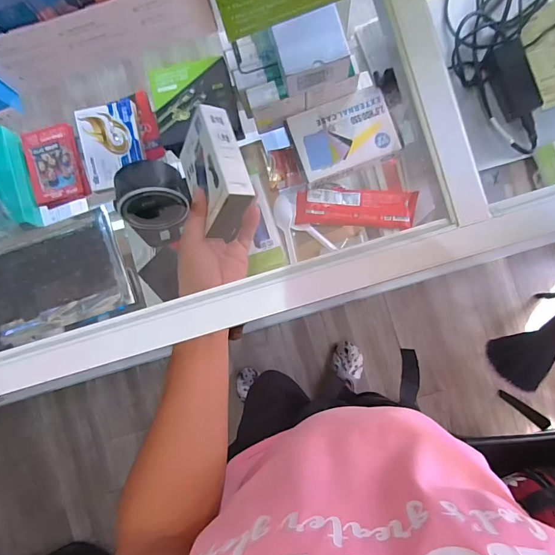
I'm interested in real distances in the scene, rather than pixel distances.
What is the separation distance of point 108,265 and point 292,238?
0.293 meters

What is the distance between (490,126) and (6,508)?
6.252 ft

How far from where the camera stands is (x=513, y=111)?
512 mm

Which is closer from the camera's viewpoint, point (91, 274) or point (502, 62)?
point (502, 62)

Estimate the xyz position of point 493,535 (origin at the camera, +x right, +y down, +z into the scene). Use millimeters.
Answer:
(124, 148, 195)

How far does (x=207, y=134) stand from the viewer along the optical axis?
42.1 centimetres

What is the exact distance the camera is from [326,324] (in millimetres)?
1354

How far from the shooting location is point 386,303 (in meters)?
1.332

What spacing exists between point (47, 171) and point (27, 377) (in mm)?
403

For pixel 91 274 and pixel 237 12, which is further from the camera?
pixel 91 274

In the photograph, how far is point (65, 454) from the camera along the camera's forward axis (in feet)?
4.589

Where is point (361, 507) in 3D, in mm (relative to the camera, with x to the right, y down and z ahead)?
(58, 160, 243)

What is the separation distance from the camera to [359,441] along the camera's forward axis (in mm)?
335

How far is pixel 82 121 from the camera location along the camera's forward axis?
1.944 ft

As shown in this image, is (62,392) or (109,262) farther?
(62,392)

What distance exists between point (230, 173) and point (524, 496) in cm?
93.2

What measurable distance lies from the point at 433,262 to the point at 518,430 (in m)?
1.328

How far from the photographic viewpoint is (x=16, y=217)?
0.581m

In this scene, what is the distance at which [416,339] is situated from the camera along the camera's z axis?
1.329 metres

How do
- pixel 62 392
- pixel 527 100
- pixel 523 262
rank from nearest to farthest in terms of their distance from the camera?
1. pixel 527 100
2. pixel 523 262
3. pixel 62 392

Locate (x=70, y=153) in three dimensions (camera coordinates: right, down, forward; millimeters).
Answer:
(-322, -190, 624)

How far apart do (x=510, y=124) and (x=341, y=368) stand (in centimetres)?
93.9

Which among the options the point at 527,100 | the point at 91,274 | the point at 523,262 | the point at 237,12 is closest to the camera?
the point at 237,12
